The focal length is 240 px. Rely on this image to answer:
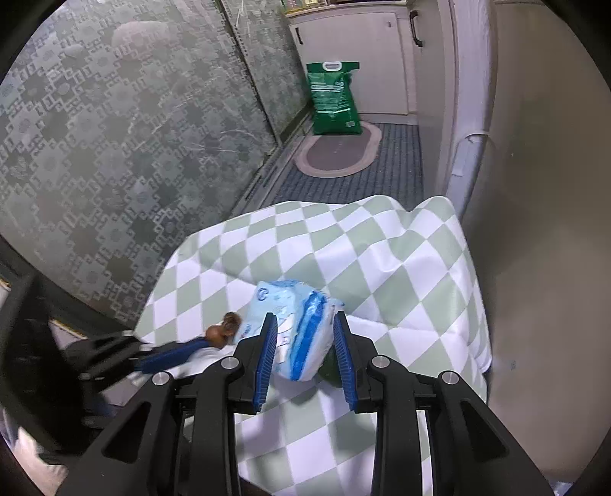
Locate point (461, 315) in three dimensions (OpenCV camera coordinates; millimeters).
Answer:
(104, 38, 127)

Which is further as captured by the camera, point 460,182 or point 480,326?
point 460,182

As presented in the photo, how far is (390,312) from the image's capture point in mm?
153

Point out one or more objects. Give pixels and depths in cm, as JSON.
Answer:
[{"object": "desk", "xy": [419, 268], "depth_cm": 15.4}, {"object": "blue packet", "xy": [293, 327], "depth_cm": 13.6}]

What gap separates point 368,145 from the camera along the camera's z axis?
3.349ft

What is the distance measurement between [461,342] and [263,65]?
1.136 m

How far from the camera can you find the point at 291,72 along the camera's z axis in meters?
0.970

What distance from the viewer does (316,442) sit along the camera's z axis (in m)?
0.116

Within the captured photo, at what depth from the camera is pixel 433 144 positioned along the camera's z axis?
18.46 inches

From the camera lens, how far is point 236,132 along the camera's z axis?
2.320ft

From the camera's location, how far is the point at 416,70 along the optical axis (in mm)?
687

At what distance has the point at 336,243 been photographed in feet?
0.615

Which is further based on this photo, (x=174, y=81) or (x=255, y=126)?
(x=255, y=126)

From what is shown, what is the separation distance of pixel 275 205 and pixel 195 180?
452mm

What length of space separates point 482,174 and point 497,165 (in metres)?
0.066

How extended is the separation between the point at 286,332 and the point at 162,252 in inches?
21.28

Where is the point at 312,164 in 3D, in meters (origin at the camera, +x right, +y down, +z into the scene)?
(0.037, -0.431, 1.024)

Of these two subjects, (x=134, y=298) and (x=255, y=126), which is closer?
(x=134, y=298)
